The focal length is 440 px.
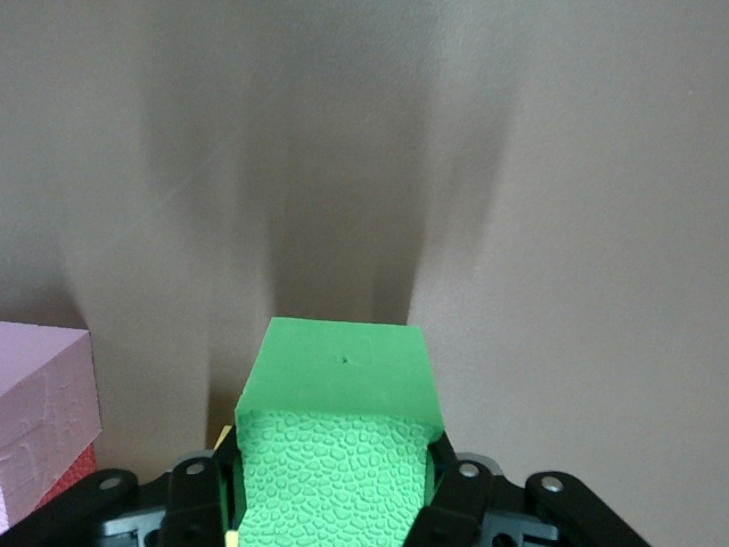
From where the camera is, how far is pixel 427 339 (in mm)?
211

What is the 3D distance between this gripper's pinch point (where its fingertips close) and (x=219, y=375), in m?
0.086

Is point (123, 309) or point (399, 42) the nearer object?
point (399, 42)

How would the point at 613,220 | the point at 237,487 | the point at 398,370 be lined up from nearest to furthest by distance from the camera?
1. the point at 237,487
2. the point at 398,370
3. the point at 613,220

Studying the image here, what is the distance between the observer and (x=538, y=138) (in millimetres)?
181

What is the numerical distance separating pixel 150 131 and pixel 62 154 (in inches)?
1.60

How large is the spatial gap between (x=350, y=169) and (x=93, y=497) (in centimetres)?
14.0

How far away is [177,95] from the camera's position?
17.7 cm

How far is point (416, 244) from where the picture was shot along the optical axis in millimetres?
196

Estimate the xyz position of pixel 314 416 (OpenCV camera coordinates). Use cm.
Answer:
(-1.5, 3.9, 12.4)

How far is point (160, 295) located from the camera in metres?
0.206

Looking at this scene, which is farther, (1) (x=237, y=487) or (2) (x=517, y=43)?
(2) (x=517, y=43)

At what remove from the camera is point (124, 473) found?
0.365 feet

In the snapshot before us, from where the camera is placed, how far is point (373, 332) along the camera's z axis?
174mm

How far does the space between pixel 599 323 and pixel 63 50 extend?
0.257 m

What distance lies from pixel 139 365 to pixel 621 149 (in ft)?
0.794

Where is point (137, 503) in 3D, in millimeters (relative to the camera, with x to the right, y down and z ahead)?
(-57, 55, 107)

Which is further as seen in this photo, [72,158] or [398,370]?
[72,158]

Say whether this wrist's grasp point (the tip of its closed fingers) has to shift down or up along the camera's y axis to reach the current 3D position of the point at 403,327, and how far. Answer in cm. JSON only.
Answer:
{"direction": "up", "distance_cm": 4.2}

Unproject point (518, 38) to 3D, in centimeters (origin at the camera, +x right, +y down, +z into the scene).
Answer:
(5.8, -9.3, 16.9)

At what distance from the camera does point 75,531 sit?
91 millimetres

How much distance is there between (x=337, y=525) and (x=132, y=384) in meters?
0.144

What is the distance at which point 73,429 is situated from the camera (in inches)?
8.17

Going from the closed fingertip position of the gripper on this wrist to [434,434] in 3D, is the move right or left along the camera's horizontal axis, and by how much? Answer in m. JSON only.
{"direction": "right", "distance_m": 0.030}

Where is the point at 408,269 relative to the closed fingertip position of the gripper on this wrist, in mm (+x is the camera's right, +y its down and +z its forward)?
(29, -66, 36)

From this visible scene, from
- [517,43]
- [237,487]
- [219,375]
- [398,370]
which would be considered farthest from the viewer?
[219,375]
